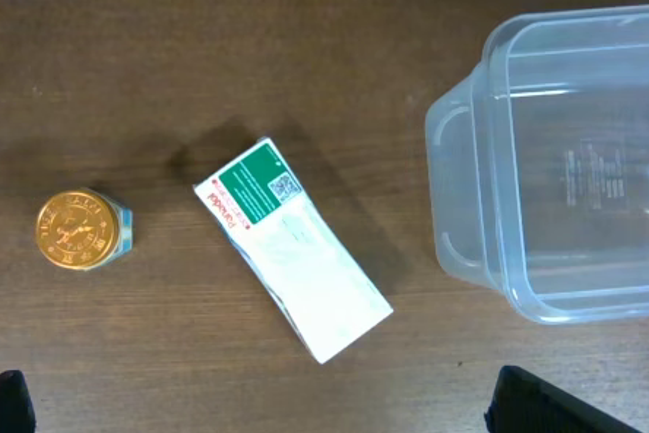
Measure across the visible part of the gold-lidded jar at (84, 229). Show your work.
Actual span ~ 4.0 cm
Edge pixels: (84, 189), (84, 269)
Apparent span = 269 - 189 = 80 px
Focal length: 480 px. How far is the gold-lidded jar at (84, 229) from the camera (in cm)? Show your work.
Distance from the camera = focal length * actual span / apparent span = 480 * 4.0 / 80 = 24.0 cm
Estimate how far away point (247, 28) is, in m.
0.294
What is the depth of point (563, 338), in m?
0.306
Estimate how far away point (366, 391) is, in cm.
29.6
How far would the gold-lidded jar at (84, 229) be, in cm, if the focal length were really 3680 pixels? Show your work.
Distance from the camera = focal length * actual span / apparent span = 3680 * 4.0 / 80 = 184.0 cm
